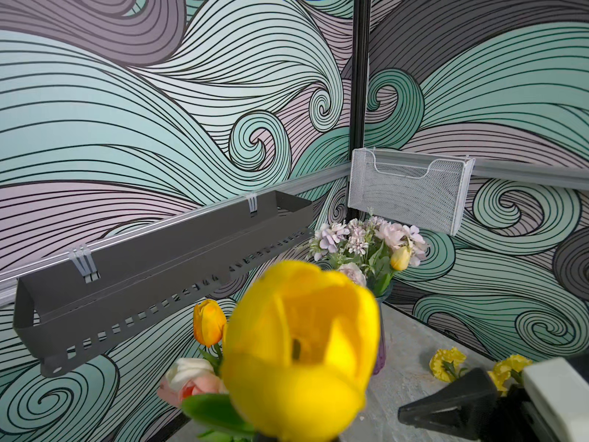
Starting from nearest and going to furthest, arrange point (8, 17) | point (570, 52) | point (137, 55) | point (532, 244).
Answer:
point (8, 17), point (137, 55), point (570, 52), point (532, 244)

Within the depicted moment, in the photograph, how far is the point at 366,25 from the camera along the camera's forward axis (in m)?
0.618

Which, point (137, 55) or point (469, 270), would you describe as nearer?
point (137, 55)

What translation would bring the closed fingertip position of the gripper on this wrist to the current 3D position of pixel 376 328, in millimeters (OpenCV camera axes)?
(28, -17, -8)

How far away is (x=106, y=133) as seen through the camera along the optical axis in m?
0.351

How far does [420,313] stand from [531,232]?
361 mm

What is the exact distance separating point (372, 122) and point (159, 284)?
0.638m

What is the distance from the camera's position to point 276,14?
1.575 ft

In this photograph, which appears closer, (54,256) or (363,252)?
(54,256)

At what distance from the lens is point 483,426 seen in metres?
0.202

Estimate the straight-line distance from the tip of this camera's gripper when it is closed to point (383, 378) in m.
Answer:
0.581

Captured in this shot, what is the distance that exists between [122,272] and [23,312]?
111mm

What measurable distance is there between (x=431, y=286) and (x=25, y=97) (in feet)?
2.884

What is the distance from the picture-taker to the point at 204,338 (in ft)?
0.829

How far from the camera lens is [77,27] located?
0.309 meters

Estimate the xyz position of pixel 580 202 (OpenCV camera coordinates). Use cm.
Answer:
(52.8, -3.3, 45.4)

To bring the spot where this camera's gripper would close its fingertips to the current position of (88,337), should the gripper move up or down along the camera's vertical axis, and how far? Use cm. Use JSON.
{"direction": "down", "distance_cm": 6.1}

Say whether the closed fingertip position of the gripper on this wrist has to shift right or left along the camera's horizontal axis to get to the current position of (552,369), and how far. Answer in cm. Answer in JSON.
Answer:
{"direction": "right", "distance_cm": 14.0}

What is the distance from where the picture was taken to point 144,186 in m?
0.398

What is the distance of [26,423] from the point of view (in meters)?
0.365

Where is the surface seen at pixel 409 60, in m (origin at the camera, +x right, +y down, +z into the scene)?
(0.268, -0.350, 0.583)

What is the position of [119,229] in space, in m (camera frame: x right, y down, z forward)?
(-0.274, 0.013, 0.389)

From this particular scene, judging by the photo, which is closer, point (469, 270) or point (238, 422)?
point (238, 422)

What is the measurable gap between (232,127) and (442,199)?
1.515ft

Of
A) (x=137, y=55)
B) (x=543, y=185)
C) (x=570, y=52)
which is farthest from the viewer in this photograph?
(x=543, y=185)

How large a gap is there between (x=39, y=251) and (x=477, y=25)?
811 mm

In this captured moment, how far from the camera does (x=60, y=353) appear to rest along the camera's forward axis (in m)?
0.244
